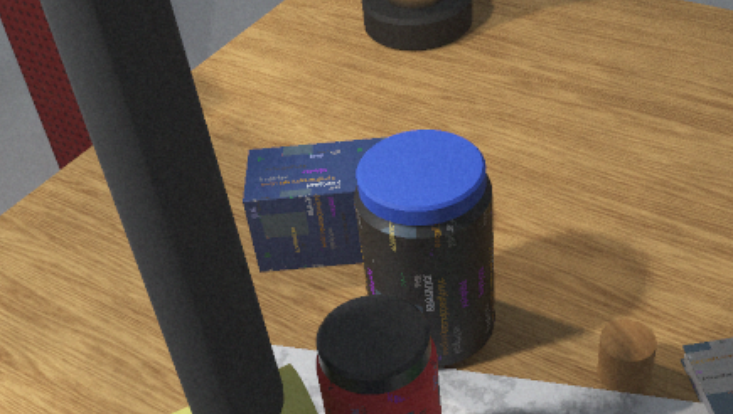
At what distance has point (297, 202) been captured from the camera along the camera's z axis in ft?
2.287

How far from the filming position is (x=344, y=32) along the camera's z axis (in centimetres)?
99.8

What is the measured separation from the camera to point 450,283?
59.7cm

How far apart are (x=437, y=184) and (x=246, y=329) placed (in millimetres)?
173

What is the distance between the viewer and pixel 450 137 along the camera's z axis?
60.8cm

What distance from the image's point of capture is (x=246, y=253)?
2.493 ft

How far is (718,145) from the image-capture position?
2.628ft

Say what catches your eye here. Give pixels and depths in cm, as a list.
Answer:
- jar (383, 406): 49.3 cm
- cylinder (625, 355): 60.3 cm

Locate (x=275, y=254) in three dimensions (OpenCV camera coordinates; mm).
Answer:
(-68, 36, 730)

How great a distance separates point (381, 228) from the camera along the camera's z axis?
0.578 meters

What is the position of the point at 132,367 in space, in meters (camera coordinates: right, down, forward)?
(-0.163, 0.112, 0.682)

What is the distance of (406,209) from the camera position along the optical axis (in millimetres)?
562
